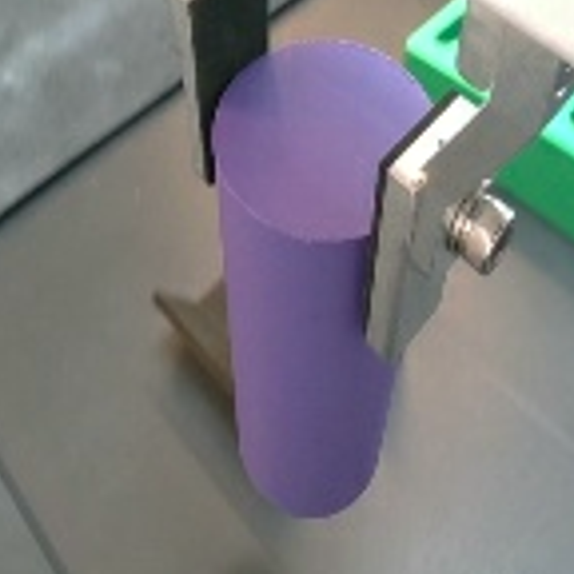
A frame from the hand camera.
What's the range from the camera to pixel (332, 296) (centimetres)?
13.2 centimetres
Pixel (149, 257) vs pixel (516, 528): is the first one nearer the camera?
no
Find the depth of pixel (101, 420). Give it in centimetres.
39.3 centimetres
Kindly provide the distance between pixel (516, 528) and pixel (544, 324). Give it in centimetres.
11.3 centimetres
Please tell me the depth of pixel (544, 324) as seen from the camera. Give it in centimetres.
40.2 centimetres
